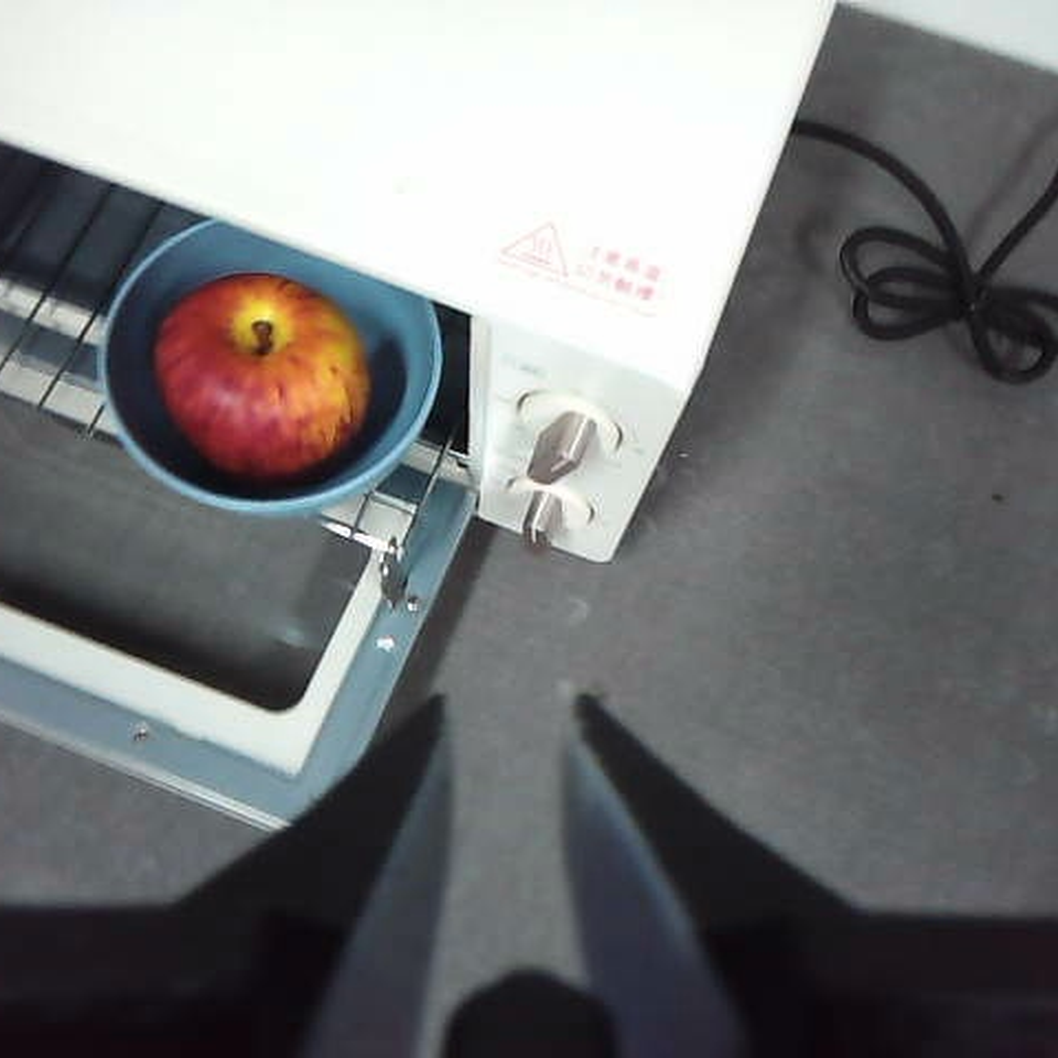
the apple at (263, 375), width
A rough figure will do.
7 cm
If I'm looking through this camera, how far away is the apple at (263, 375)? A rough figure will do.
Somewhere near 33 cm.
